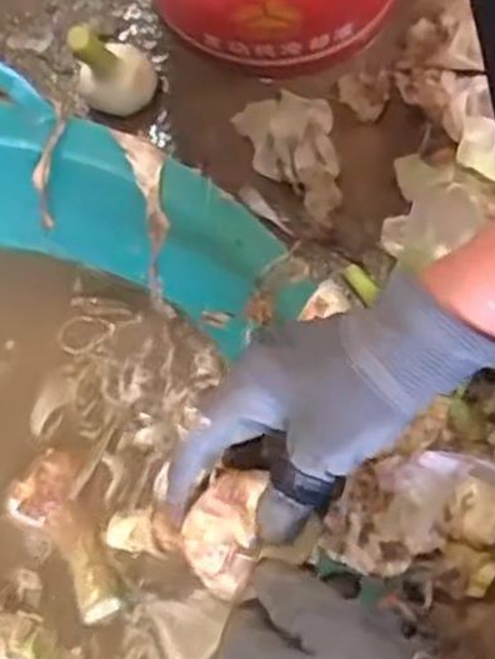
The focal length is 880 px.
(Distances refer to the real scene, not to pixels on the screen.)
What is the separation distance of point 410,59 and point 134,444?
1.304ft

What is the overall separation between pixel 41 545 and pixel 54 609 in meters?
0.038

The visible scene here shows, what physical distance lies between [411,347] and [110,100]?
482mm

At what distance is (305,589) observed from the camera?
33.7 cm

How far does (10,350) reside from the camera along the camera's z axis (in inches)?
24.43

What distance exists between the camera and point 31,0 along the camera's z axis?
0.801 m

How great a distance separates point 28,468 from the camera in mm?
589

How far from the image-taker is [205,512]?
366 millimetres

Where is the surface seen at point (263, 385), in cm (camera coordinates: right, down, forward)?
(0.7, 2.1, 35.0)

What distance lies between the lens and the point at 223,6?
26.31 inches

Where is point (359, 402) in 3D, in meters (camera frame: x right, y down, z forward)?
(0.042, 0.027, 0.331)

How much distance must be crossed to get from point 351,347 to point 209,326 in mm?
266

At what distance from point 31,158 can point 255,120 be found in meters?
0.206

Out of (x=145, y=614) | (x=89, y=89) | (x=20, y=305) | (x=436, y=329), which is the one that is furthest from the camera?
(x=89, y=89)

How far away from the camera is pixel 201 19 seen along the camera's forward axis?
694mm

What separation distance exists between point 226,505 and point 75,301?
0.969 ft

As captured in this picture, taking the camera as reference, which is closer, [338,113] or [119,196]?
[119,196]

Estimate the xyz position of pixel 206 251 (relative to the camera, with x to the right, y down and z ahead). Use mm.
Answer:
(-24, -49, 548)

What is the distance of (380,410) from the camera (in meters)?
0.332

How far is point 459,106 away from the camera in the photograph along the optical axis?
66.9 cm

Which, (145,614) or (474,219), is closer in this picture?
(145,614)

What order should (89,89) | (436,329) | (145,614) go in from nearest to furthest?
(436,329) → (145,614) → (89,89)

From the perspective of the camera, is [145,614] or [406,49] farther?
[406,49]
